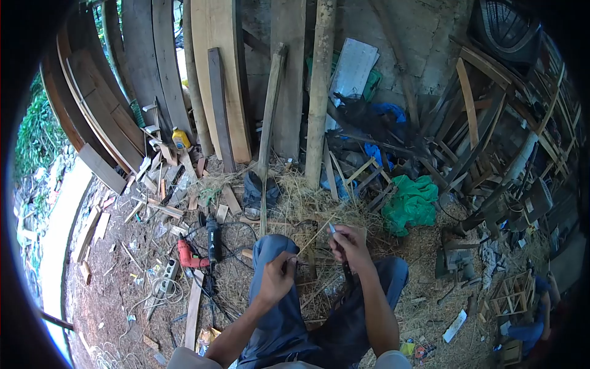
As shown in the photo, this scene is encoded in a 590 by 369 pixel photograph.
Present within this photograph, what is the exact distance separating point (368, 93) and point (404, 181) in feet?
2.304

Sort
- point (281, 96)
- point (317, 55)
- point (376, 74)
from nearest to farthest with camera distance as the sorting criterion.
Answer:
1. point (317, 55)
2. point (281, 96)
3. point (376, 74)

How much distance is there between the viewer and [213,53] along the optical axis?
63.8cm

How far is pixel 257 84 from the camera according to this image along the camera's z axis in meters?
1.220

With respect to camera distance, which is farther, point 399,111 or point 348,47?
point 399,111

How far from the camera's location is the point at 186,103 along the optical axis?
1.163m

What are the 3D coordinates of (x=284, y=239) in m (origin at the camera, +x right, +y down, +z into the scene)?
(-0.047, 0.135, 0.502)

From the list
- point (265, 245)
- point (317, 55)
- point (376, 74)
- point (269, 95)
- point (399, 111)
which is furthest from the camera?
point (399, 111)

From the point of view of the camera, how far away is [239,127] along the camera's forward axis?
0.996 metres

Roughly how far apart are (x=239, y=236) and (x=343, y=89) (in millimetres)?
1071

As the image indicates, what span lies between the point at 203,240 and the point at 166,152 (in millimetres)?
712

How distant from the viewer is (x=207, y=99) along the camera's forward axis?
830 mm

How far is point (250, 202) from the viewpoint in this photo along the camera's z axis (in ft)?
3.301

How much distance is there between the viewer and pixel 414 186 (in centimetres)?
83.7

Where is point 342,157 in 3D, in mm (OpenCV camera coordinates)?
(257, -206, 1190)

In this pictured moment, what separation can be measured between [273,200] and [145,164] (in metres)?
1.110

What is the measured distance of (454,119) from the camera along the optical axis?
1008 mm

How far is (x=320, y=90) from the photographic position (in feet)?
2.402

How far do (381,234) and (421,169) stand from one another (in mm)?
543

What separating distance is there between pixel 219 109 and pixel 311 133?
0.482 meters

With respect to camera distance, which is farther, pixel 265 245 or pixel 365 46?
pixel 365 46

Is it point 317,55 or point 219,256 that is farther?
point 219,256

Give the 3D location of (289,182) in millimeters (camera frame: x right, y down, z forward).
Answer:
(-67, -37, 1007)
